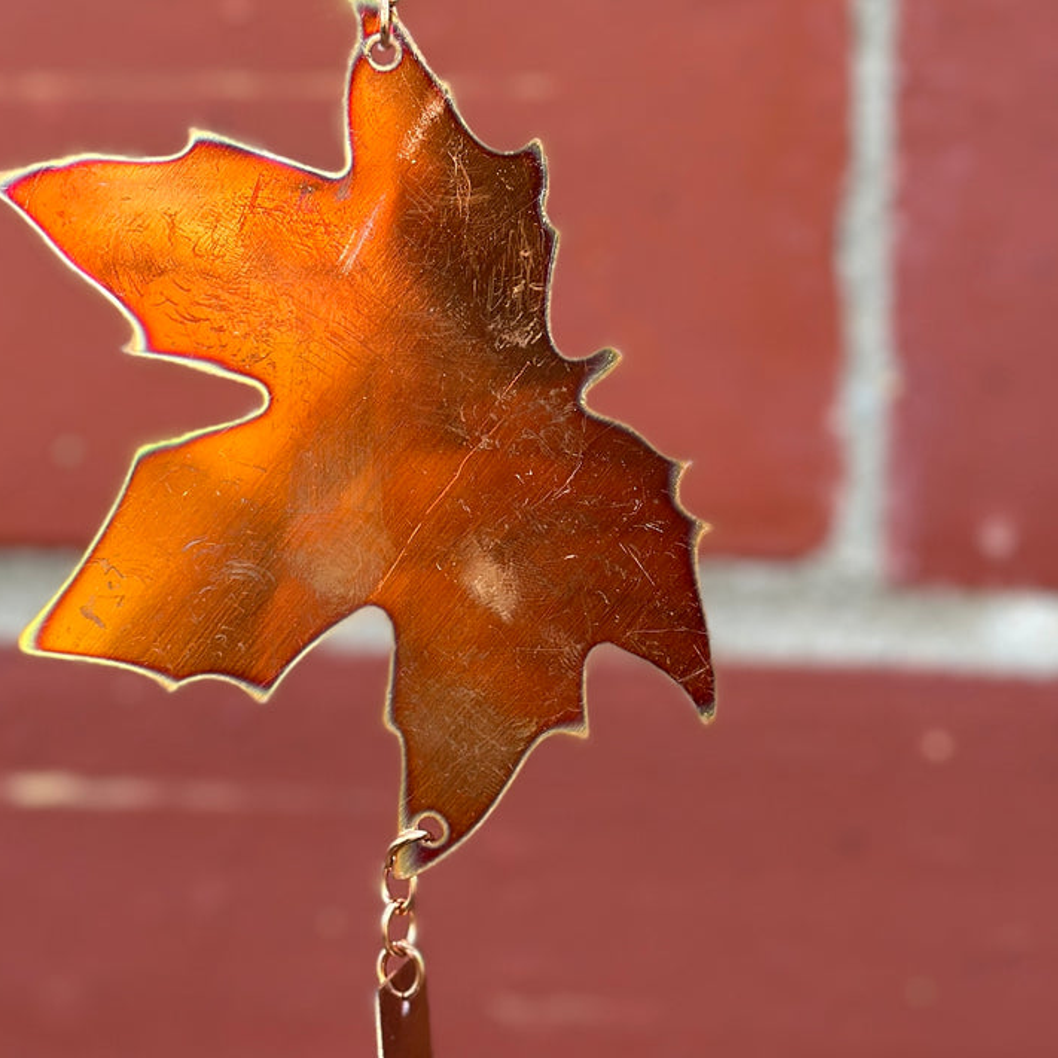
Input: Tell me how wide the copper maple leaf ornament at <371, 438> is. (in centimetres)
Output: About 5 centimetres
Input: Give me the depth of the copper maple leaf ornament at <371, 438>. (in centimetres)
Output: About 22 centimetres
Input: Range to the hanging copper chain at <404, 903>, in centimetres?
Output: About 22 centimetres
